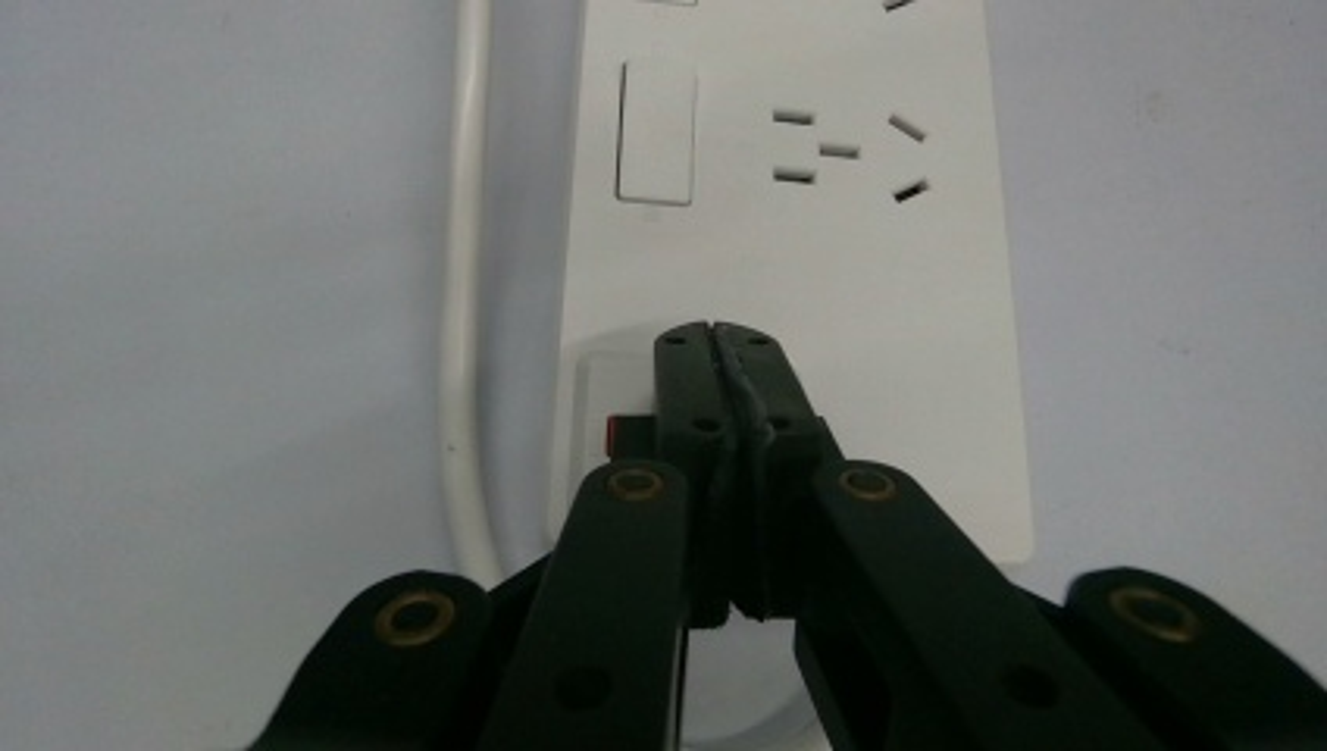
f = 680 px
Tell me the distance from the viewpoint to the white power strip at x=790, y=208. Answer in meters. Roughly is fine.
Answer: 0.13 m
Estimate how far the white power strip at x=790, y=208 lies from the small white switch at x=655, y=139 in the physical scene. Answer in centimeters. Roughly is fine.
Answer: 3 cm
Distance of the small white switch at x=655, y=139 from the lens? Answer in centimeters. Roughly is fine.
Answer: 13 cm
